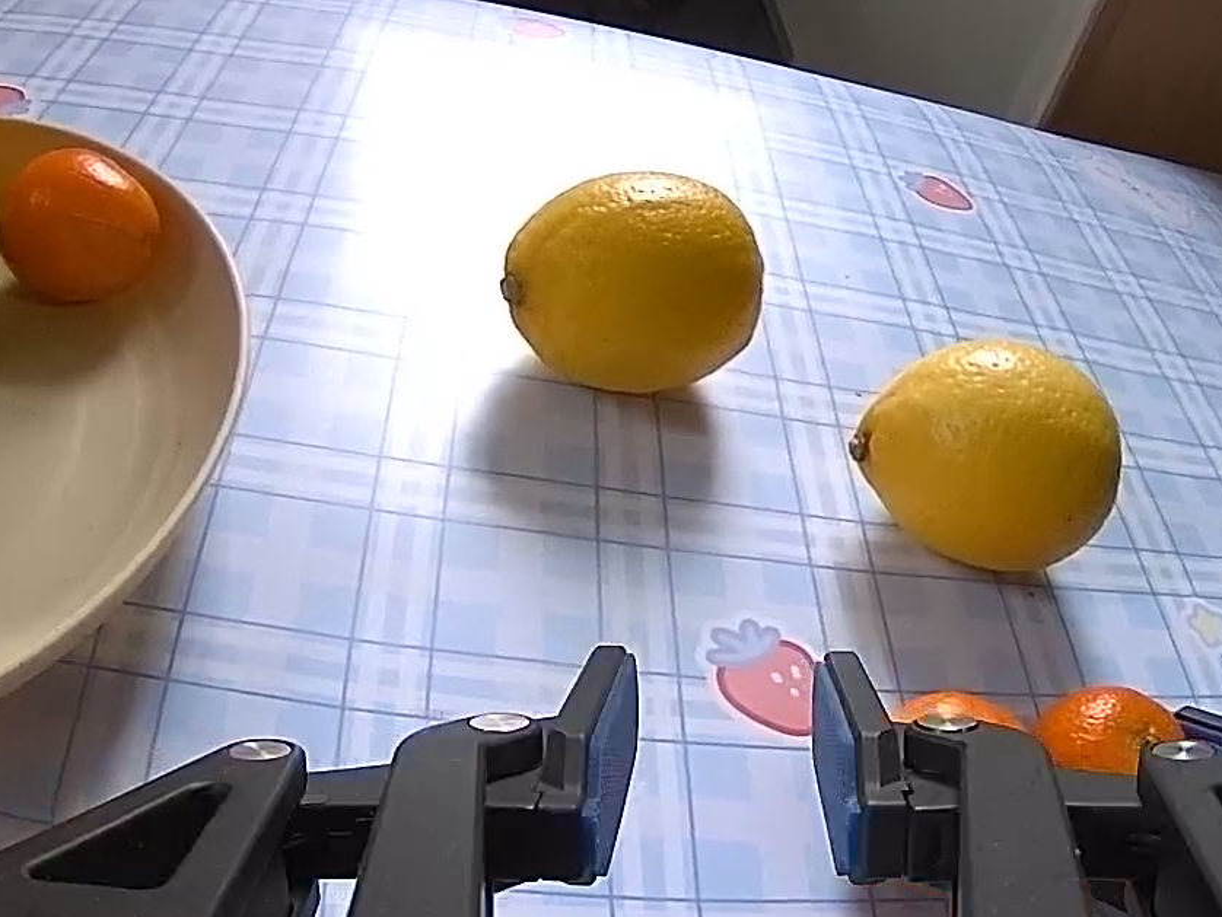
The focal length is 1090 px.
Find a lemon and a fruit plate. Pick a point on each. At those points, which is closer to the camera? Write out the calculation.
Lemon: at (632, 287), depth ≈ 24.3 cm
Fruit plate: at (80, 424), depth ≈ 21.1 cm
Depths: 21.1 < 24.3
Closer to the camera: fruit plate
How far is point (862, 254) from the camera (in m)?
0.360
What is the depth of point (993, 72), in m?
1.219
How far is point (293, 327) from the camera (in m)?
0.257
